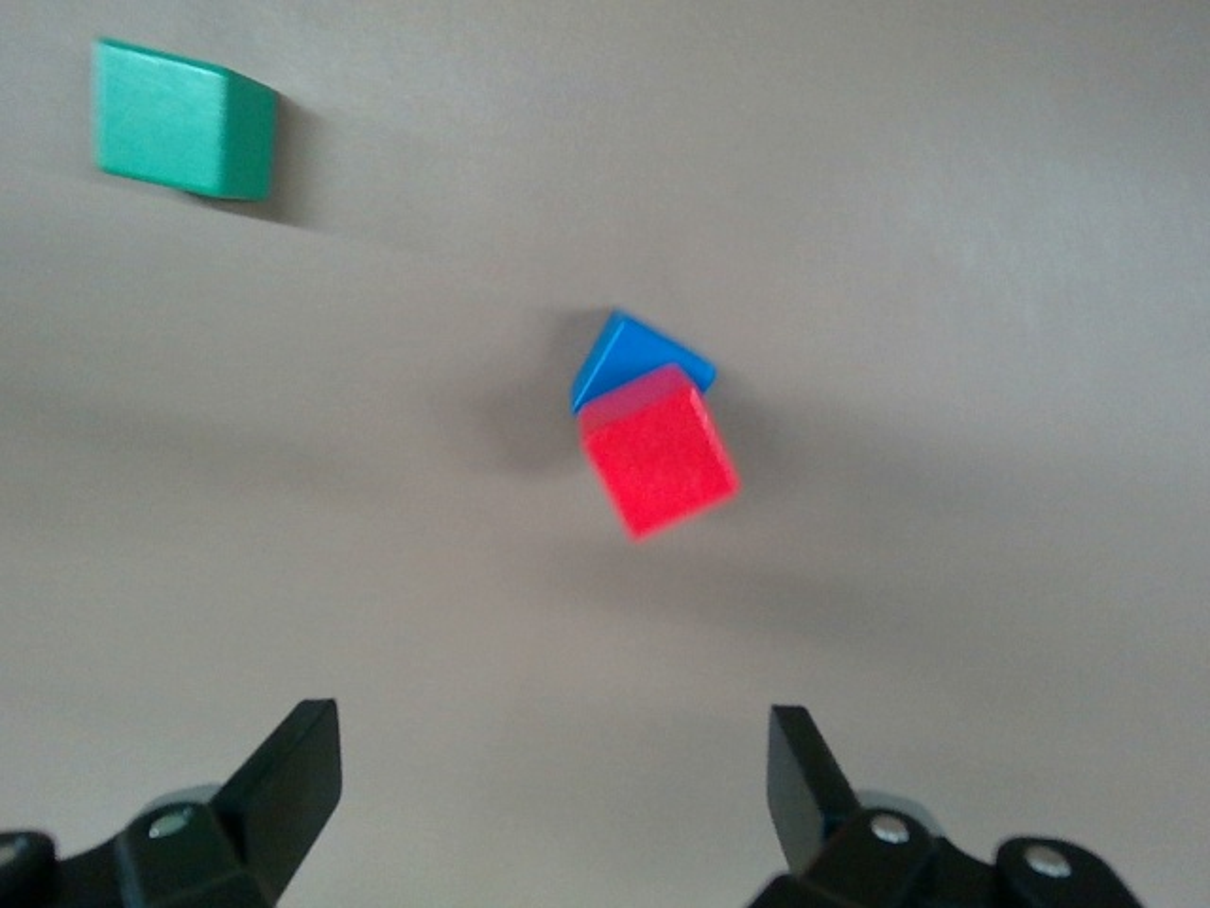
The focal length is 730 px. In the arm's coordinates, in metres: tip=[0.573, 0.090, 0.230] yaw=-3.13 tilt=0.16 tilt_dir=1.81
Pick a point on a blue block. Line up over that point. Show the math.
Blue block: at (628, 349)
Where the gripper would land: (568, 453)
Offset right in the image ≈ 0.029 m
Offset up in the image ≈ 0.061 m
Image right, in the arm's axes = (cos(yaw), sin(yaw)) = (cos(-3.13), sin(-3.13)) = (-1.000, -0.012)
Image up, in the arm's axes = (-sin(yaw), cos(yaw)) = (0.012, -1.000)
Move = offset right × image right + offset up × image up = 0.029 × (-1.000, -0.012) + 0.061 × (0.012, -1.000) = (-0.028, -0.061) m
Goal = tip + move = (0.573, 0.090) + (-0.028, -0.061) = (0.545, 0.029) m
Length of the move = √((-0.028)² + (-0.061)²) = 0.067 m
Lined up before moving (within 0.02 m)? 0.067 ≥ 0.02, so no
